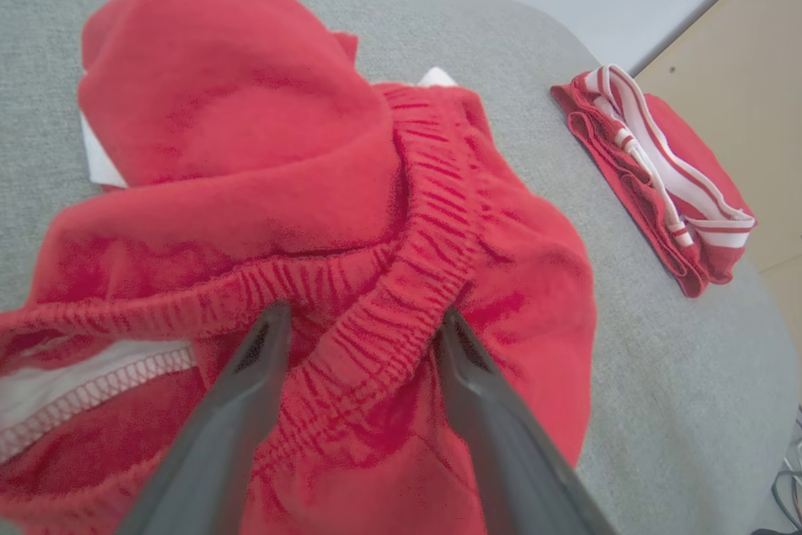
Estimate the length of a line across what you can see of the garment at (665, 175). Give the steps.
Real size ~ 16.5 cm
Edge pixels: (593, 71), (731, 271)
Size in pixels = sqrt((731 - 593)**2 + (271 - 71)**2) = 243 px
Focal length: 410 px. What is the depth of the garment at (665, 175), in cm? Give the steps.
Distance = focal length * real size / size in pixels = 410 * 16.5 / 243 = 27.8 cm
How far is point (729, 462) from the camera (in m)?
0.236
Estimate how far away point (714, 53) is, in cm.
82.5
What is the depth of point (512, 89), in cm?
28.9
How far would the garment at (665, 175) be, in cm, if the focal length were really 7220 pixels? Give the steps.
Distance = focal length * real size / size in pixels = 7220 * 16.5 / 243 = 490.2 cm
